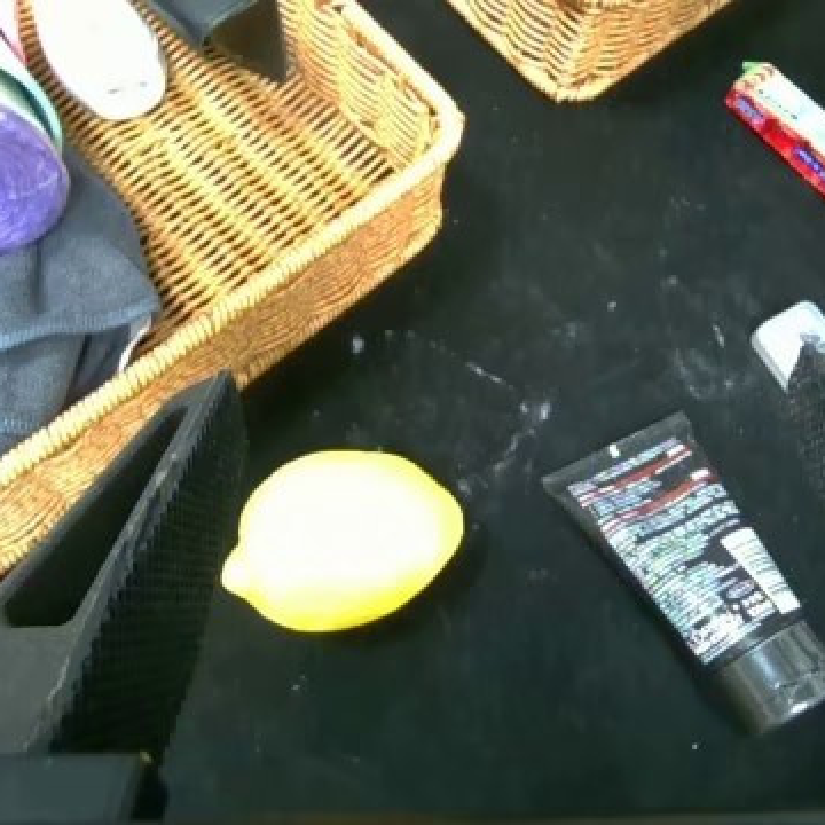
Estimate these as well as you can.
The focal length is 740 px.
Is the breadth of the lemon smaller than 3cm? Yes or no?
No
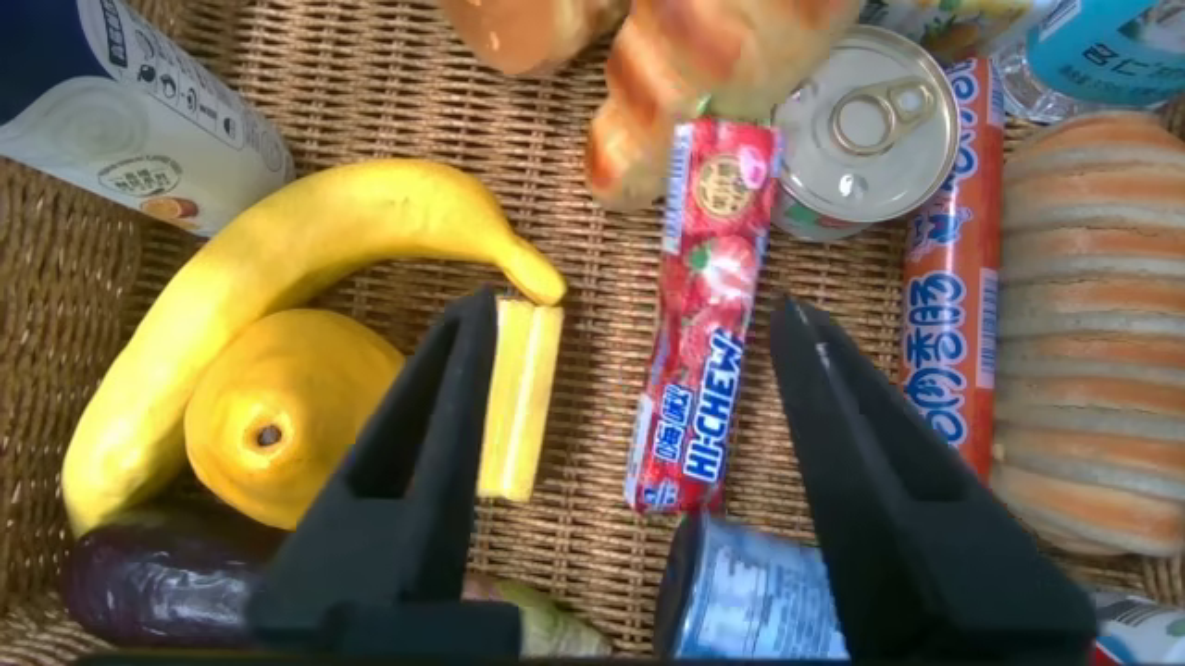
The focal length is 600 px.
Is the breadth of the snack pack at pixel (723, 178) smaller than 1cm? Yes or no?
No
